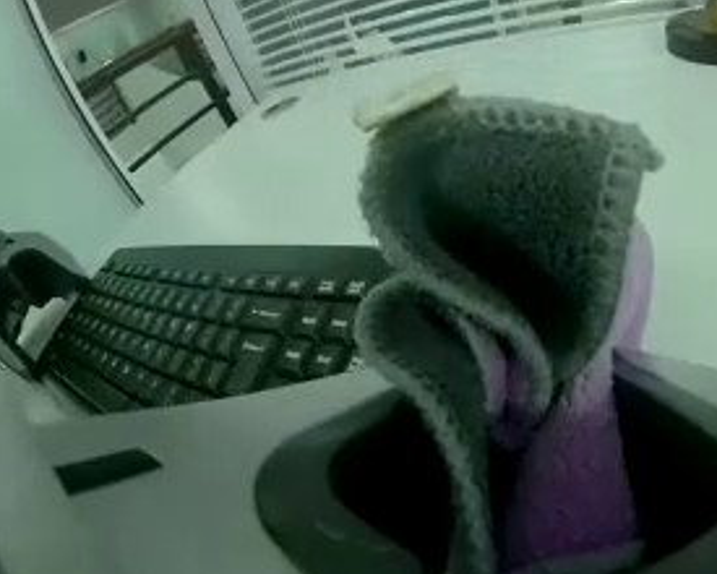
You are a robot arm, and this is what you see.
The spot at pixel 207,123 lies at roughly 238.1 centimeters from the camera.
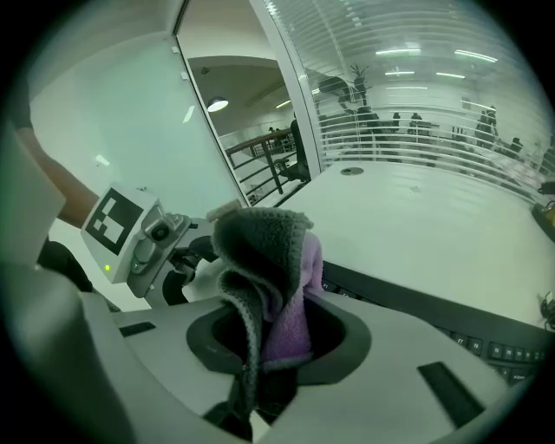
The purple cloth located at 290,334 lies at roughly 6.8 centimeters from the camera.
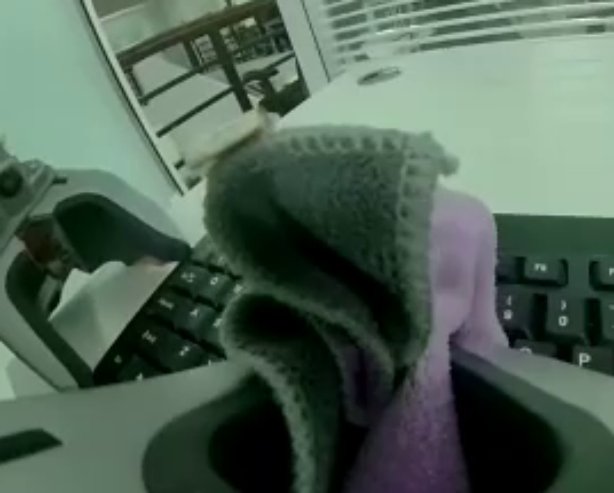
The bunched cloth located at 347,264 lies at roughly 7.0 centimeters from the camera.
